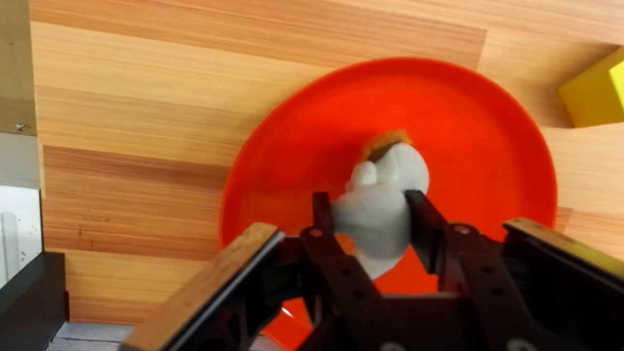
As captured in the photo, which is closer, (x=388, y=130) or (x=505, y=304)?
(x=505, y=304)

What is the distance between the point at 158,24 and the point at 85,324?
185mm

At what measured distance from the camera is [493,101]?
0.187 m

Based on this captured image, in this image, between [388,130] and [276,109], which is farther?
[388,130]

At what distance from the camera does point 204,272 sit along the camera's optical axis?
10.3 centimetres

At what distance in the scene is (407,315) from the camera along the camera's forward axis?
8.9cm

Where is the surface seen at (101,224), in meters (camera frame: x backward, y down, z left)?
(-0.205, 0.027, 0.121)

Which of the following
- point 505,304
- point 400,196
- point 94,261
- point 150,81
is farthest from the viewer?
point 94,261

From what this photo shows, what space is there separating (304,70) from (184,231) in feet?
0.381

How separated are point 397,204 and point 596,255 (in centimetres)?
7.0

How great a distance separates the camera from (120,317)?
0.737 ft

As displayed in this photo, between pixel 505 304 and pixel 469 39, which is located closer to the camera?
pixel 505 304

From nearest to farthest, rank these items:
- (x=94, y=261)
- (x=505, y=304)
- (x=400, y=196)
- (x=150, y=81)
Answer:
(x=505, y=304)
(x=400, y=196)
(x=150, y=81)
(x=94, y=261)

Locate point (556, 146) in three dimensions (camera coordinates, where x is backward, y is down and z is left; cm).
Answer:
(-21.5, -1.8, -14.6)

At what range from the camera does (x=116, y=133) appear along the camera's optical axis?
0.192 m

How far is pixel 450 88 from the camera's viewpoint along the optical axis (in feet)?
0.627

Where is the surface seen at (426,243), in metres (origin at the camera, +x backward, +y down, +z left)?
(-0.144, 0.027, -0.046)

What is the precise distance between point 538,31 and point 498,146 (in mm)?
65

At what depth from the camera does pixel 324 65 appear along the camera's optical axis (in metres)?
0.190

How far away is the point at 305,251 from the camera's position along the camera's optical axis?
0.116 metres

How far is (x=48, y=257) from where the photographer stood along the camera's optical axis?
0.202m

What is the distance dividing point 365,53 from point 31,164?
0.217m
